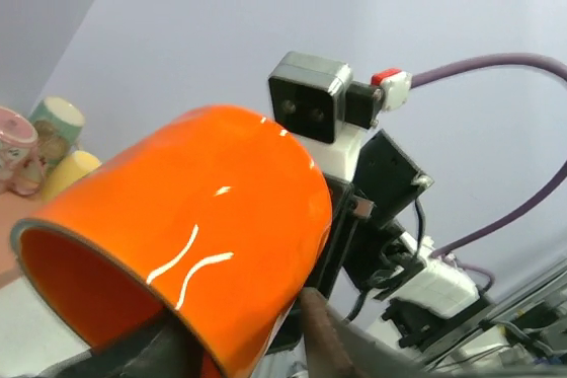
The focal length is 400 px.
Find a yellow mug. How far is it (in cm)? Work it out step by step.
Pixel: (80, 162)
Endpoints: (40, 190), (91, 155)
Apparent size = √((91 − 40)² + (190 − 155)²) = 62 px
True size ≈ 11.1 cm
Depth = focal length × true size ÷ apparent size = 400 × 11.1 ÷ 62 = 71.6 cm
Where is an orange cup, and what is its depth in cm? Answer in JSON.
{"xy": [201, 223], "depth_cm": 10.5}
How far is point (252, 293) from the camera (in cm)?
11.5
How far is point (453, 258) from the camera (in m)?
0.479
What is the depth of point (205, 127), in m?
0.125
